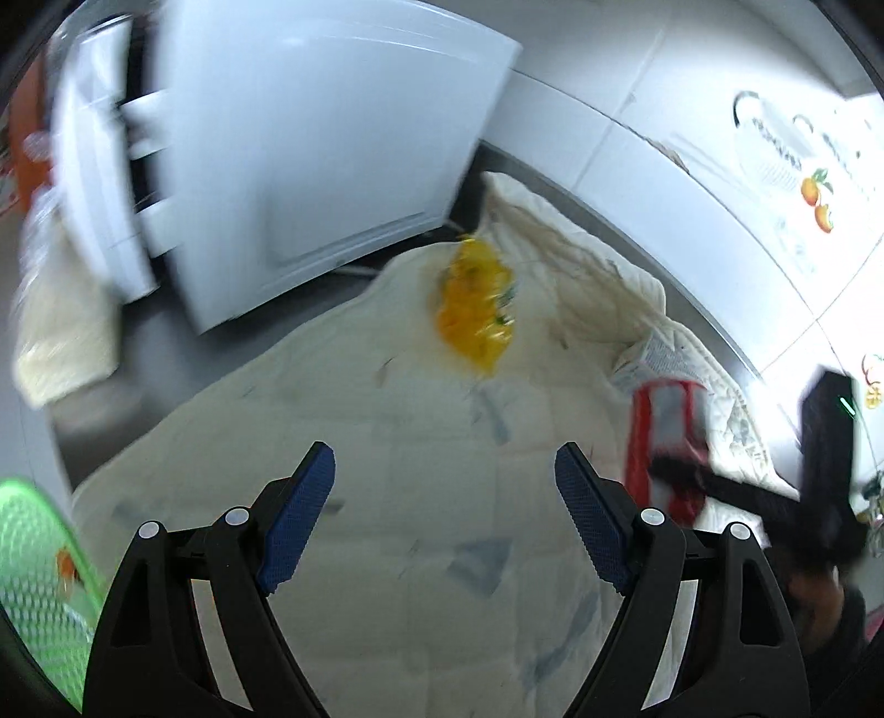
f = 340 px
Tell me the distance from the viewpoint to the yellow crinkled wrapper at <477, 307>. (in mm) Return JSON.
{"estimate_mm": 268}

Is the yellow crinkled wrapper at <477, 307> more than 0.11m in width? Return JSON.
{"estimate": false}

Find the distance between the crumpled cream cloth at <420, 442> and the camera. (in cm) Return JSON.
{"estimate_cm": 23.3}

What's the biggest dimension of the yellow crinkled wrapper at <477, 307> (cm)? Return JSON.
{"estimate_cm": 10.8}

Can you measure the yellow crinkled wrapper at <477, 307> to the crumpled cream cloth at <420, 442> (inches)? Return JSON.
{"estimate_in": 4.5}

